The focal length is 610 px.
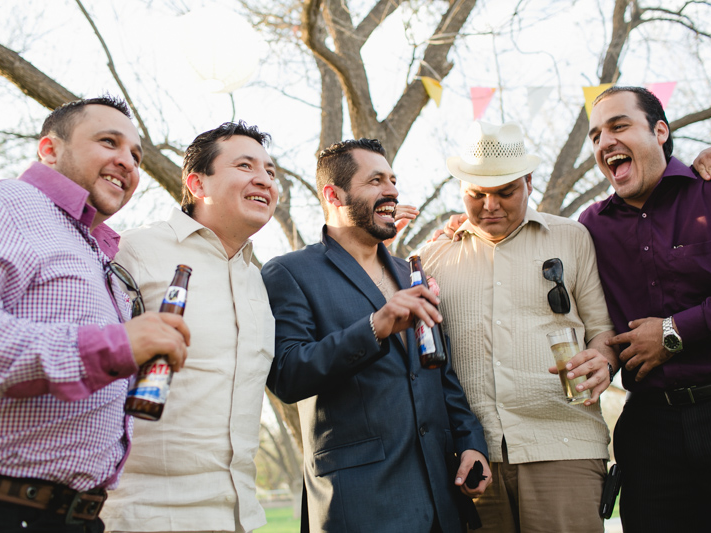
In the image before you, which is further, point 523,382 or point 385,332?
point 523,382

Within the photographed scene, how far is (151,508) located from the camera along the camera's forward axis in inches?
92.0

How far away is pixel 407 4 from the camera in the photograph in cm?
667

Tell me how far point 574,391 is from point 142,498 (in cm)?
192

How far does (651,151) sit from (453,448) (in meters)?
1.96

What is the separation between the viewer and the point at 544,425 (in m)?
3.14

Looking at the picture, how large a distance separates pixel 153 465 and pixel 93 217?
3.26 feet

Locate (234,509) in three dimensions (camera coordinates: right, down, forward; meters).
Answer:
(-0.50, 1.01, 2.54)

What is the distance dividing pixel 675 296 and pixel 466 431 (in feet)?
4.22

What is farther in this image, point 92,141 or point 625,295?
point 625,295

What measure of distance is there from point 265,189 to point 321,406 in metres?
1.16

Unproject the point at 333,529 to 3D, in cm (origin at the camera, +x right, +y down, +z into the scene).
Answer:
(-10, 119, 276)

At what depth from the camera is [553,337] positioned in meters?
2.94

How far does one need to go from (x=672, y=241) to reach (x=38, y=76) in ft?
16.7

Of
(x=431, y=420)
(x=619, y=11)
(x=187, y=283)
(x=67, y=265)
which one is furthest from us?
(x=619, y=11)

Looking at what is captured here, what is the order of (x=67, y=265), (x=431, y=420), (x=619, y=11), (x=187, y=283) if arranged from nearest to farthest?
(x=67, y=265), (x=187, y=283), (x=431, y=420), (x=619, y=11)

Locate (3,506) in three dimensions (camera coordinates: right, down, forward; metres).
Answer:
(-1.02, 0.70, 1.77)

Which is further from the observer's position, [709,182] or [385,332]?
[709,182]

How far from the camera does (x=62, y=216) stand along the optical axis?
7.12 ft

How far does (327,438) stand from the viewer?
9.59 feet

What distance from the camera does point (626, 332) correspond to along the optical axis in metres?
3.23

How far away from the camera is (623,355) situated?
3160 millimetres

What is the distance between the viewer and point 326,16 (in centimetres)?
665
